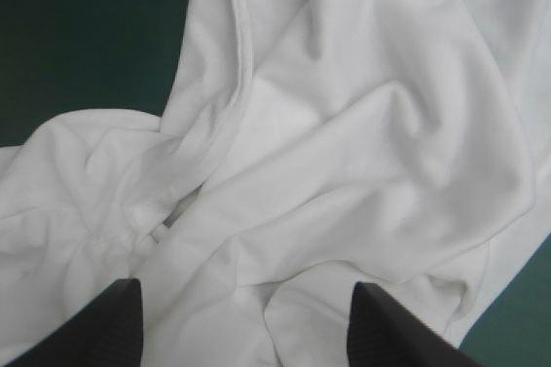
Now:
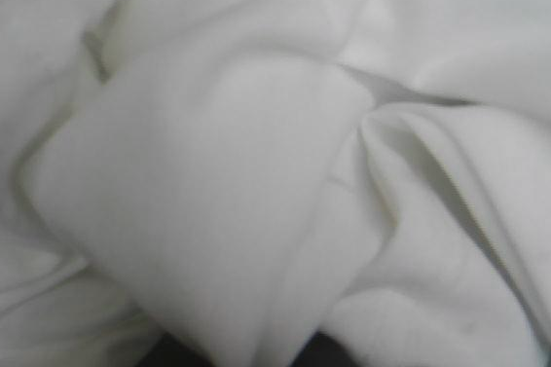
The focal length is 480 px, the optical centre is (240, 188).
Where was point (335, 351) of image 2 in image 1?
on the gripper
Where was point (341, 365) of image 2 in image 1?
on the gripper
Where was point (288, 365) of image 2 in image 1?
on the gripper
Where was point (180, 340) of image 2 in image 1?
on the gripper
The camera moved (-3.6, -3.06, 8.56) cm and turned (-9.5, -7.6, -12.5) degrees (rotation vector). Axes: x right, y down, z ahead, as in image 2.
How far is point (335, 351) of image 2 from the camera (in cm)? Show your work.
In image 1: it moves with the camera, so can't triangulate
Depth by eye: about 8.7 cm
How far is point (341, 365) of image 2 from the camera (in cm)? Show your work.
In image 1: it moves with the camera, so can't triangulate
Depth by eye: about 8.2 cm
